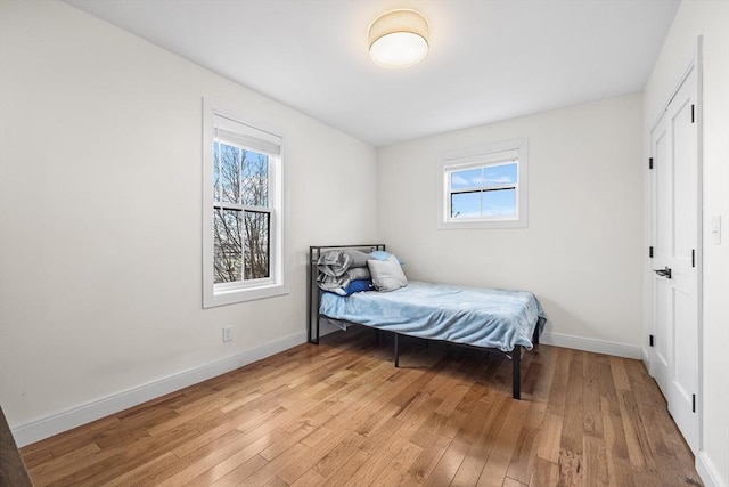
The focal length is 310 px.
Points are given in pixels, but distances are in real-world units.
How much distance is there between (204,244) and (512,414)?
260 centimetres

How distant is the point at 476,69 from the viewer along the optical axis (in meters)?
2.55

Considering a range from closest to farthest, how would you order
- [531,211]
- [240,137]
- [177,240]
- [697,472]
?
[697,472] < [177,240] < [240,137] < [531,211]

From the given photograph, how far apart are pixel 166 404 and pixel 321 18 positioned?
280 centimetres

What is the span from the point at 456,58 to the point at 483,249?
2.16m

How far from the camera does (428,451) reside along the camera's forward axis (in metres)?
1.70

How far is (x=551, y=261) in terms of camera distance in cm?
336

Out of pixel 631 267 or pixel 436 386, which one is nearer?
pixel 436 386

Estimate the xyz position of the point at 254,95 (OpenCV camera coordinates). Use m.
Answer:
(-1.04, -1.40, 2.96)

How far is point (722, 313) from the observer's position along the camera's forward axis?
4.39ft

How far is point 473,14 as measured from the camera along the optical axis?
1939 mm

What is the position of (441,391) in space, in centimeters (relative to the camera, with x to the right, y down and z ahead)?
(59, 113, 238)

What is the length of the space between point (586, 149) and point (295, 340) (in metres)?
3.62

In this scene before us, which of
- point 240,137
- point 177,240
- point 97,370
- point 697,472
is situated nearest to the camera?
point 697,472

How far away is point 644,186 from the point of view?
9.37ft

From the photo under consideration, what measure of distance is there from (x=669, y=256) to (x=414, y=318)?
1862 mm

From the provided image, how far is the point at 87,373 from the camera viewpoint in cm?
196

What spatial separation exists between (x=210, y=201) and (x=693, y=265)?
3216mm

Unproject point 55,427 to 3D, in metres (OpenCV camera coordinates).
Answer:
(-1.82, 1.08, 1.83)

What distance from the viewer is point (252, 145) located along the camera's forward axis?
296cm

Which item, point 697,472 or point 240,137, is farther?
point 240,137

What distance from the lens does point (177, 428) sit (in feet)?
6.24

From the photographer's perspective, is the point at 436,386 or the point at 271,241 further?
the point at 271,241
